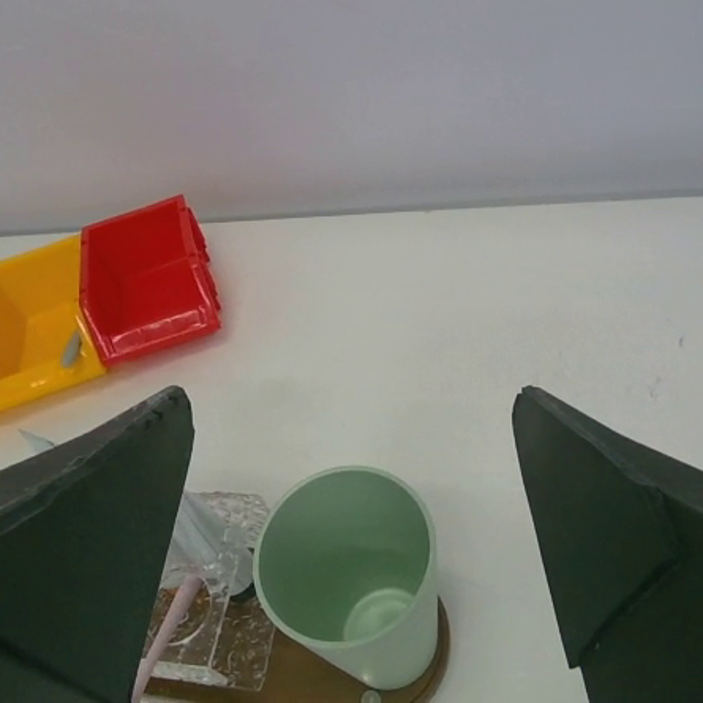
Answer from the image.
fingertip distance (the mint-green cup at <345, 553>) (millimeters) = 234
